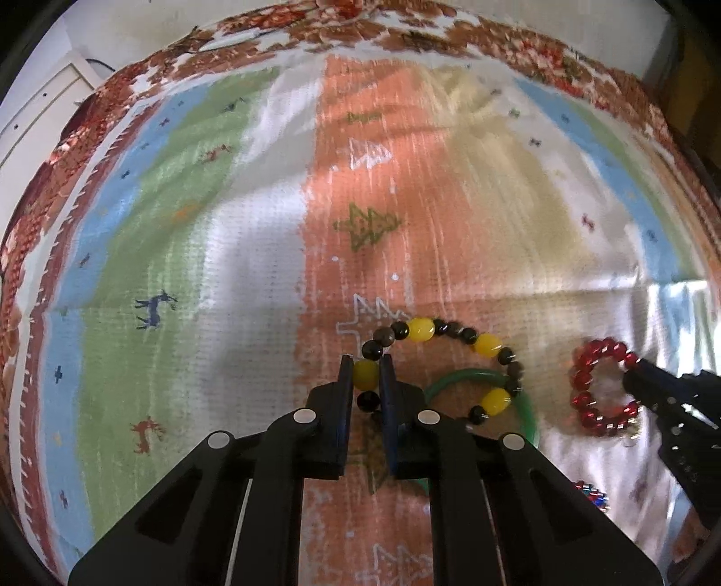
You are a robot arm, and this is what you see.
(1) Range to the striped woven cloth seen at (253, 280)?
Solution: 6.0 inches
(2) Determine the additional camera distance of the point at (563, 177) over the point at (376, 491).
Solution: 3.6 inches
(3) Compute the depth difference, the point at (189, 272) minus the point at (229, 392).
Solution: 1.0 inches
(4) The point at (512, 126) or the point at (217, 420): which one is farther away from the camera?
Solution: the point at (512, 126)
